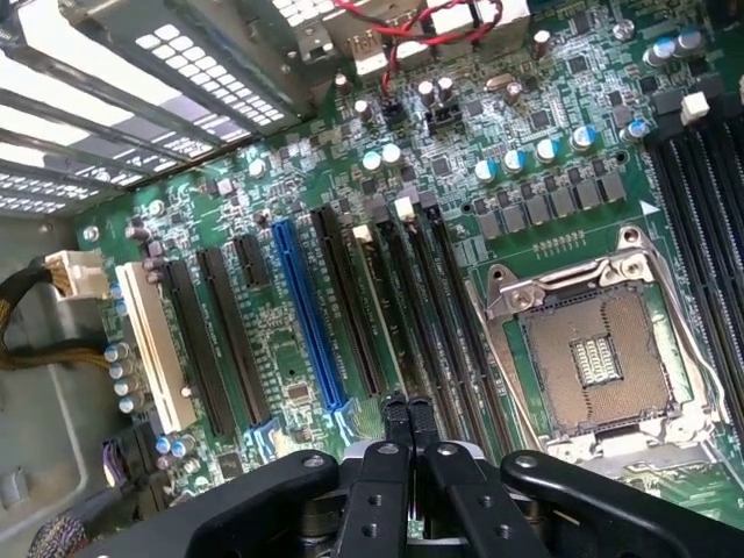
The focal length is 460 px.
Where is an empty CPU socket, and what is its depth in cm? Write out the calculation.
Pixel: (600, 355)
Edge pixels: (578, 296), (615, 425)
Apparent size = sqrt((615 - 578)^2 + (425 - 296)^2) = 134 px
Actual size ≈ 5.8 cm
Depth = focal length * actual size / apparent size = 460 * 5.8 / 134 = 19.9 cm
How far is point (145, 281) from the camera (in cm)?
22.6
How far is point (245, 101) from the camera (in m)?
0.179
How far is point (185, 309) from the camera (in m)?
0.223
